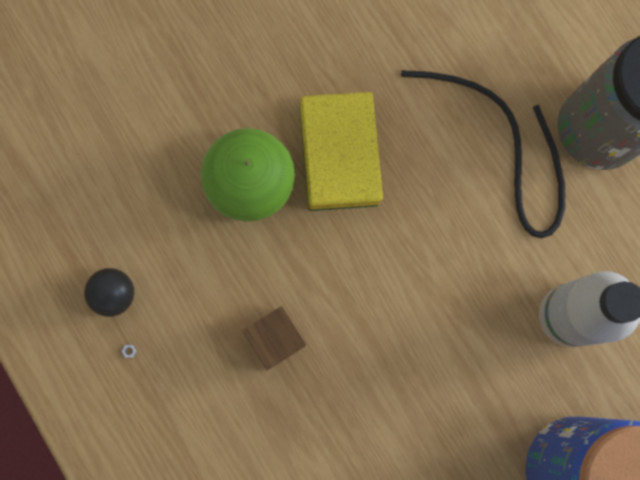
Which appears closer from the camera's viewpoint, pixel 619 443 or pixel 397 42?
pixel 619 443

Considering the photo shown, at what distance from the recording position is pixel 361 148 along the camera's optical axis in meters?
0.751

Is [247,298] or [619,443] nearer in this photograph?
[619,443]

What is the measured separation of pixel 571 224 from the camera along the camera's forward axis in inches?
30.67

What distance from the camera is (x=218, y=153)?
705 millimetres

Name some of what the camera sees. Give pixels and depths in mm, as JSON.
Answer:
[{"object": "cube", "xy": [274, 338], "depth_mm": 710}]

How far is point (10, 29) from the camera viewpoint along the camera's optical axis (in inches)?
30.57

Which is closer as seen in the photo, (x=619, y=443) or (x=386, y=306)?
(x=619, y=443)

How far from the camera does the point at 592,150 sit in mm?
747

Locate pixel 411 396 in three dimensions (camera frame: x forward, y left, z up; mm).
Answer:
(745, -76, -130)

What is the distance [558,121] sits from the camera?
78.5cm

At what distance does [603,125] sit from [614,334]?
0.164 metres

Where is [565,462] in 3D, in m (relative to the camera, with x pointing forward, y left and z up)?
(0.645, -0.177, -0.161)

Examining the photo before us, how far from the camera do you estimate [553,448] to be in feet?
2.240

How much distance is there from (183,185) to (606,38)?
403 millimetres

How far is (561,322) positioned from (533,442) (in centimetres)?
10.5

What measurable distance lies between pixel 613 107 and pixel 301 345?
11.86 inches

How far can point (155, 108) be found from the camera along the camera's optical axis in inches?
30.43
